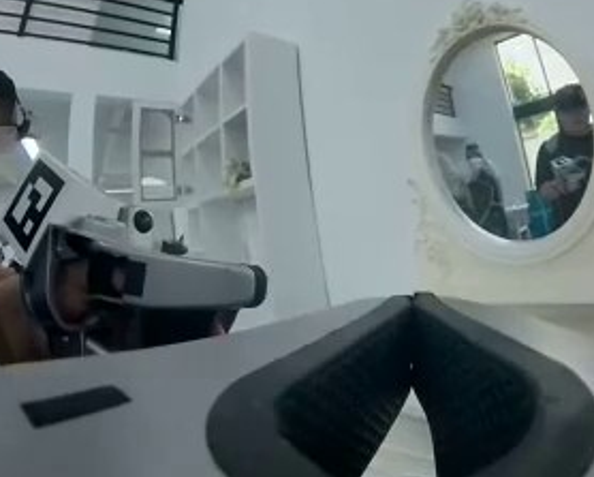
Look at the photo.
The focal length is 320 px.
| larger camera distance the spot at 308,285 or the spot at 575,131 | the spot at 308,285 |
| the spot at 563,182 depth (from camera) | 57.6 centimeters |
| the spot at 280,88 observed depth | 130.1 centimeters |
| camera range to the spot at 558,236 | 58.0 centimeters |
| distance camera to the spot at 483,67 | 67.9 centimeters |
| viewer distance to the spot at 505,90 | 64.8 centimeters |
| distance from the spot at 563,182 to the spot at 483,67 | 38.7 centimeters |
